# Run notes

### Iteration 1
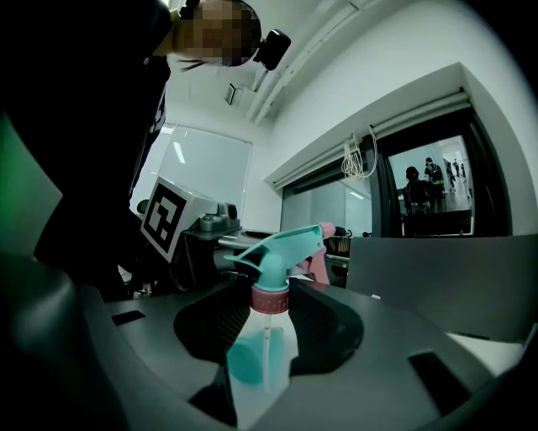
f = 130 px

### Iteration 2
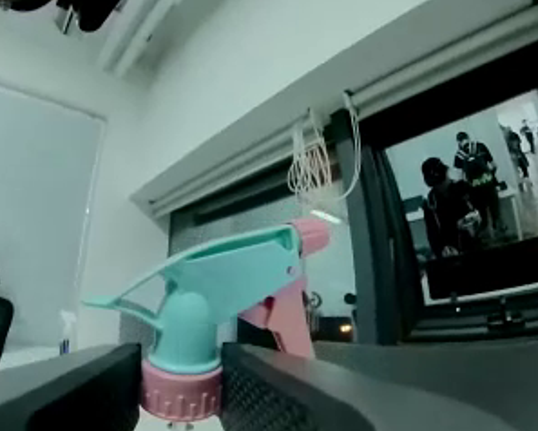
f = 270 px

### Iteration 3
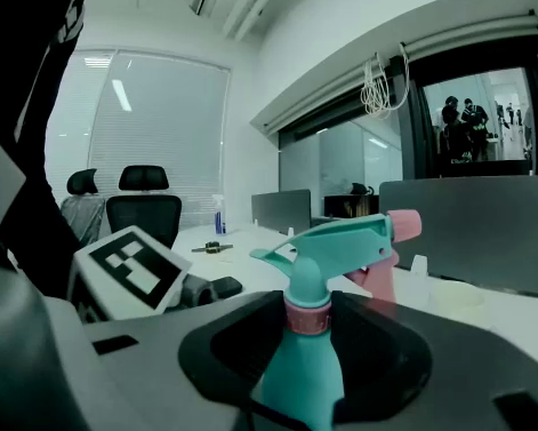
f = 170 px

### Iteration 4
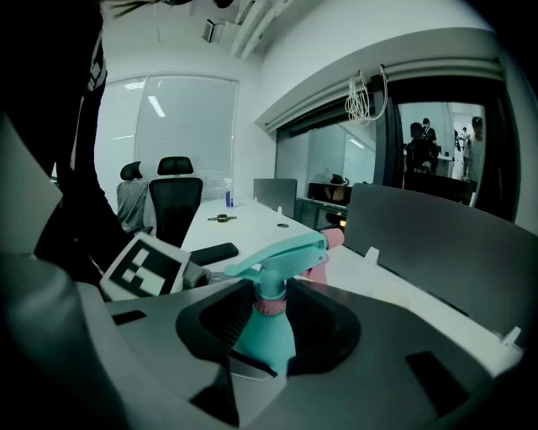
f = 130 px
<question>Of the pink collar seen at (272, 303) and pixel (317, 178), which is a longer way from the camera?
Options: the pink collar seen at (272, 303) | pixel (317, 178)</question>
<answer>pixel (317, 178)</answer>
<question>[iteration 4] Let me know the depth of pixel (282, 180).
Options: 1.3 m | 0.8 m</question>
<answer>0.8 m</answer>
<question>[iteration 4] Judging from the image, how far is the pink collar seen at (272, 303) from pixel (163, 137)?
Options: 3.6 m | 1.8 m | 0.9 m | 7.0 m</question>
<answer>1.8 m</answer>
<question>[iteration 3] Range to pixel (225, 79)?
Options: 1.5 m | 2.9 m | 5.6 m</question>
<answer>1.5 m</answer>
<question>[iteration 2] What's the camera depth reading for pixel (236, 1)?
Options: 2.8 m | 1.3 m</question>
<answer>1.3 m</answer>
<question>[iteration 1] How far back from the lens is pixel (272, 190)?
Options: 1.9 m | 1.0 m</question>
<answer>1.9 m</answer>
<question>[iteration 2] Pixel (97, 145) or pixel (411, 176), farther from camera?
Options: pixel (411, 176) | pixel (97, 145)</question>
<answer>pixel (97, 145)</answer>
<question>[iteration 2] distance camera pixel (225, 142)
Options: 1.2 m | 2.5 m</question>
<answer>1.2 m</answer>
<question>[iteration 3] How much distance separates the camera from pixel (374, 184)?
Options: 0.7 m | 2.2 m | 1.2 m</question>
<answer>2.2 m</answer>
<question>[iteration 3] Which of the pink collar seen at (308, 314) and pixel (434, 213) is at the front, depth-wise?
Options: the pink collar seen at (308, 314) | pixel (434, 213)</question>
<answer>the pink collar seen at (308, 314)</answer>
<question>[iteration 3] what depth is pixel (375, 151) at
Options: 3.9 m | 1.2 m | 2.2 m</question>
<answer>2.2 m</answer>
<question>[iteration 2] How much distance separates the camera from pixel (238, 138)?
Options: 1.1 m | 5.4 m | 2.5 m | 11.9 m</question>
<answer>1.1 m</answer>
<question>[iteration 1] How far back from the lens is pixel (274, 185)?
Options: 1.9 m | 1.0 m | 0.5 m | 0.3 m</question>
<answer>1.9 m</answer>
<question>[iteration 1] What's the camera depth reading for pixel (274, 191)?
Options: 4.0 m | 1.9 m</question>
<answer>1.9 m</answer>
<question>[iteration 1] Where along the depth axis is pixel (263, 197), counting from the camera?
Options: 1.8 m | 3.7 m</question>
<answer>1.8 m</answer>
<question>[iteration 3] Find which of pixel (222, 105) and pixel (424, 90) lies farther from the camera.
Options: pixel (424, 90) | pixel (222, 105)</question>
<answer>pixel (222, 105)</answer>
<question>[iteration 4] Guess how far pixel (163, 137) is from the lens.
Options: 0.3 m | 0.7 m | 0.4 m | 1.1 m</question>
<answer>1.1 m</answer>
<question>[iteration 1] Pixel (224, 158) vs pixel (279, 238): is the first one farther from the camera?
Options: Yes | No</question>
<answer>Yes</answer>
